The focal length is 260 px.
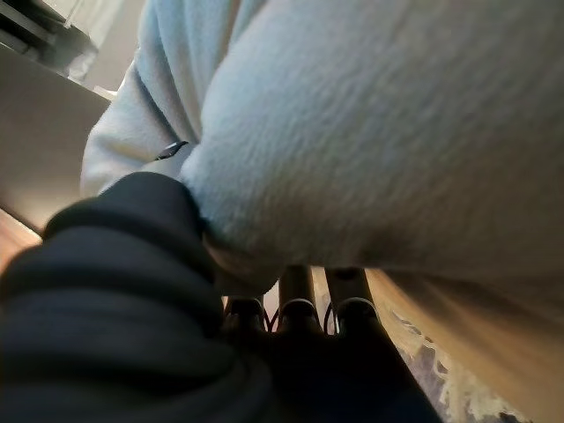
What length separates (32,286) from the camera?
0.04 metres

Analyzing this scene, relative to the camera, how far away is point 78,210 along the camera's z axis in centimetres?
5.2

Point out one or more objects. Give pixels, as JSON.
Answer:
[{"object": "cushion", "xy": [379, 133]}]
